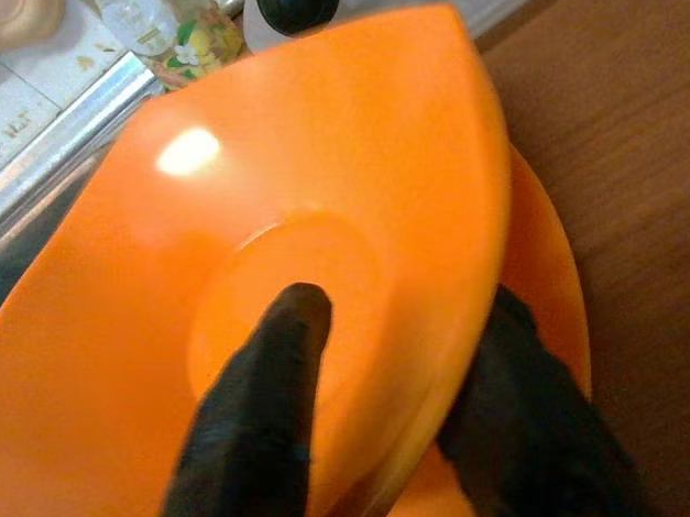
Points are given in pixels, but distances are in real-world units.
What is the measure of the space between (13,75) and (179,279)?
1.348 ft

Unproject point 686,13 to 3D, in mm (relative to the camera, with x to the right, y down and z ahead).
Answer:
(126, -90, 162)

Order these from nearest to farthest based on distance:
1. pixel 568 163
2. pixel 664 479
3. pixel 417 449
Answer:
pixel 417 449, pixel 664 479, pixel 568 163

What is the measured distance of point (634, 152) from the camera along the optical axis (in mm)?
147

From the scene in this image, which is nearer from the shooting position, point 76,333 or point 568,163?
point 568,163

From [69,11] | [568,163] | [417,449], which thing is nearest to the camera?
[417,449]

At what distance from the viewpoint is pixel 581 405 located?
0.202 feet

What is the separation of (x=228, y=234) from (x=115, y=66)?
0.366 metres

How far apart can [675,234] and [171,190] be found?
20.0 cm

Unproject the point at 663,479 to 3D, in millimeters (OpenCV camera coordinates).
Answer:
(76, 53, 106)

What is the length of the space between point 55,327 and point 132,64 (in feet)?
1.180

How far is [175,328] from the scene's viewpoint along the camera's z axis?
0.677ft

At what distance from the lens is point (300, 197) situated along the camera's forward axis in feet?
0.628

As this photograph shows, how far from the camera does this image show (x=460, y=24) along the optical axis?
117mm

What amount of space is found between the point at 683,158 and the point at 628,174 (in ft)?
0.049

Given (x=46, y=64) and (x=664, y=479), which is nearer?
(x=664, y=479)

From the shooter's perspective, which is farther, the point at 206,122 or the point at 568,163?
the point at 206,122

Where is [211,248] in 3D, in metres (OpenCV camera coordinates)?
(-0.064, -0.005, 0.212)

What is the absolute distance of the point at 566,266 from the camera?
0.132m

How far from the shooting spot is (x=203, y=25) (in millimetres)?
345

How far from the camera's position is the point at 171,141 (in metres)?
0.209

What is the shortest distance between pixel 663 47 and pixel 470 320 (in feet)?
0.524

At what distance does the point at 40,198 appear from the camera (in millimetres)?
467
